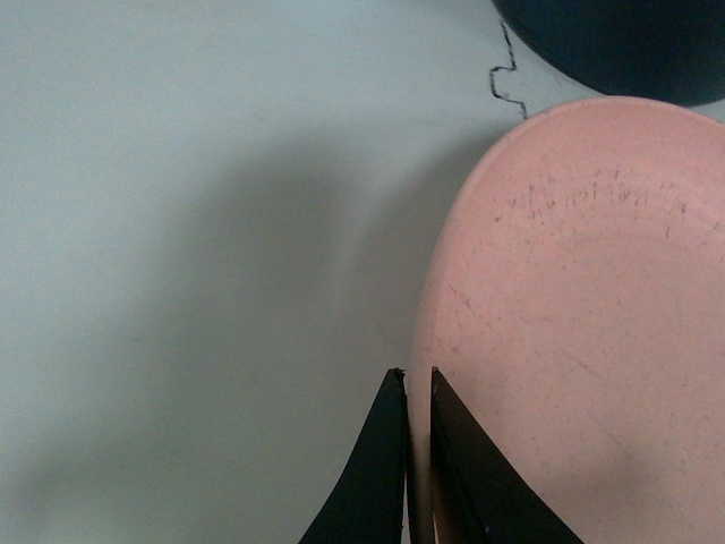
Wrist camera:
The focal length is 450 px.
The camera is one hundred forty-two millimetres above the tabletop.
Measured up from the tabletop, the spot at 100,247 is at zero millimetres.
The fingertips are forty-two millimetres off the tabletop.
